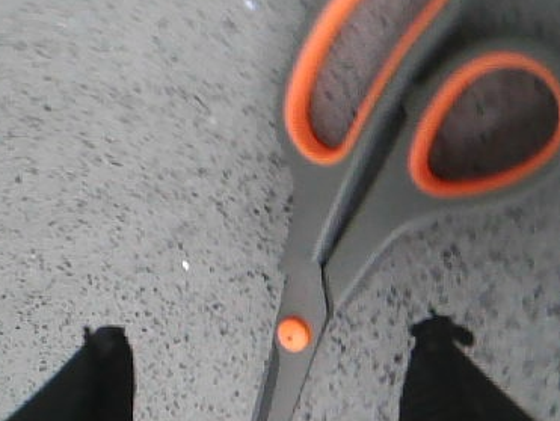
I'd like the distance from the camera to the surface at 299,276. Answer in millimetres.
223 millimetres

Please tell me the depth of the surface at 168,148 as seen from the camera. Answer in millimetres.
242 millimetres

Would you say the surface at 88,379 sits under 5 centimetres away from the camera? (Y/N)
N

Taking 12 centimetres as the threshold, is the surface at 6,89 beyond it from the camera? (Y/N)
Y

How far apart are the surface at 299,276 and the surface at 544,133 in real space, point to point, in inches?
3.2 inches

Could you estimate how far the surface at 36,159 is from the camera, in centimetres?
27.1 centimetres

